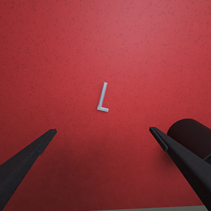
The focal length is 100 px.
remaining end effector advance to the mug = 4.0 cm
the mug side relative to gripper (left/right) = Right
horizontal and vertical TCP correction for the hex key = 0.1 cm left, 0.9 cm up
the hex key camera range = 18.8 cm
